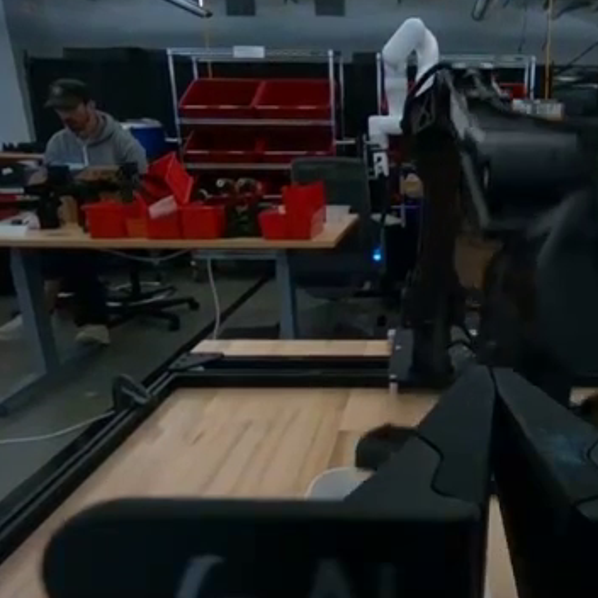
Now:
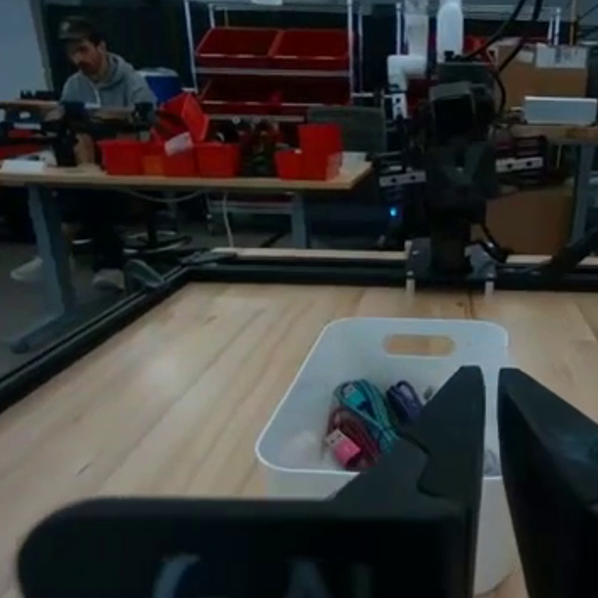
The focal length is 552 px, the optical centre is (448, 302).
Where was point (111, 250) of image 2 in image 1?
[94, 306]
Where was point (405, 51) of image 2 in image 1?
[385, 111]
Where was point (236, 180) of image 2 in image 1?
[220, 241]
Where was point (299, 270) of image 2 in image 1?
[285, 374]
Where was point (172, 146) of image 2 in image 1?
[157, 210]
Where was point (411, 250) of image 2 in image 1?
[394, 344]
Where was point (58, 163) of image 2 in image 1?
[41, 226]
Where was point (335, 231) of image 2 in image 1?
[320, 282]
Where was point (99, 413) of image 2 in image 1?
hidden
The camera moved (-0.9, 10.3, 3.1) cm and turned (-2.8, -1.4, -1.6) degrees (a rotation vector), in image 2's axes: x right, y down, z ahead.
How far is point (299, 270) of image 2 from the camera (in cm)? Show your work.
Match in image 1: (285, 374)
Lens distortion: small
With the camera's turn undone = (285, 374) rotated by (2.8, 1.4, 1.6) degrees = (299, 342)
Shift in y = 342 − 270 = 72 px
Pixels from centre = 342 − 302 = 40 px
Depth = (focal length × move down − pixels from centre × move ahead) / shift = (552 × 10.3 − 40 × 3.1) / 72 = (5685.6 − 124) / 72 = 5561.6 / 72 = 77.2 cm
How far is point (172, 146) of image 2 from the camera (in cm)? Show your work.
Match in image 1: (157, 210)
Lens distortion: small
With the camera's turn undone = (157, 210) rotated by (2.8, 1.4, 1.6) degrees = (174, 175)
Shift in y = 175 − 146 = 29 px
Pixels from centre = 175 − 302 = -127 px
Depth = (focal length × move down − pixels from centre × move ahead) / shift = (552 × 10.3 − (-127) × 3.1) / 29 = (5685.6 − (-393.7)) / 29 = 6079.3 / 29 = 209.6 cm
